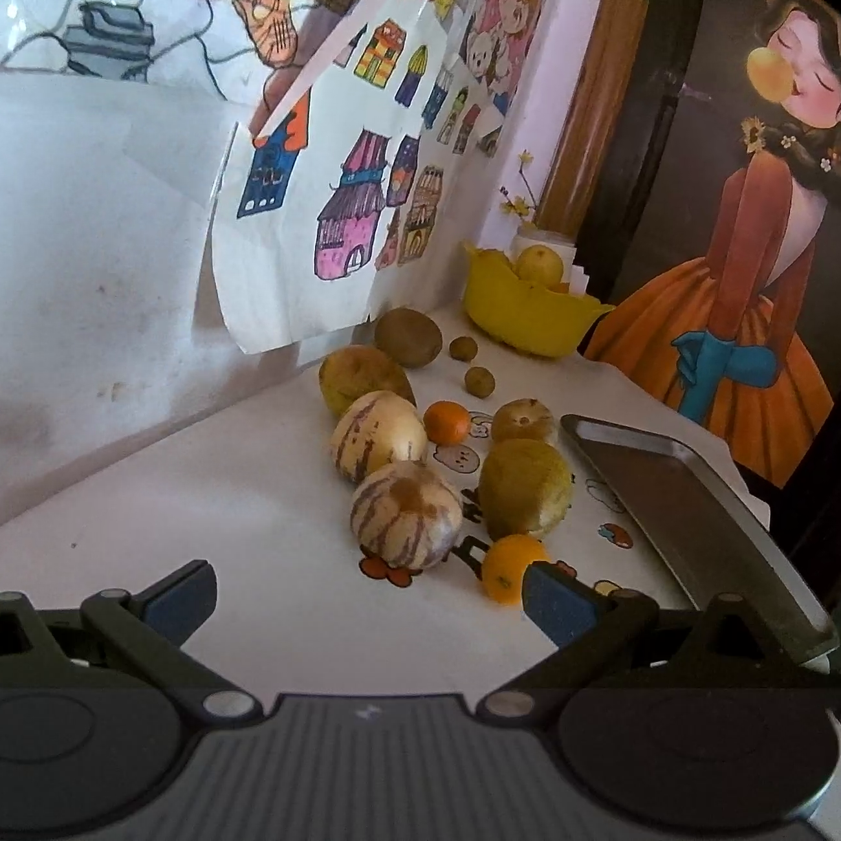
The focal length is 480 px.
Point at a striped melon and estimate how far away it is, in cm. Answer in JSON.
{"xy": [405, 515], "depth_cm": 20.1}
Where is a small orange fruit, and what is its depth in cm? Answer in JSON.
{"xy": [513, 553], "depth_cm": 20.7}
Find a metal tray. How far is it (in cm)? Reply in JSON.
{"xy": [704, 532], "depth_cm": 33.5}
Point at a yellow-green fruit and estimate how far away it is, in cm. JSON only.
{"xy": [524, 477], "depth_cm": 23.7}
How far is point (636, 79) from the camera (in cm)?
60.7
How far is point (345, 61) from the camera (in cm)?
20.5
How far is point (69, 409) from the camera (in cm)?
18.2
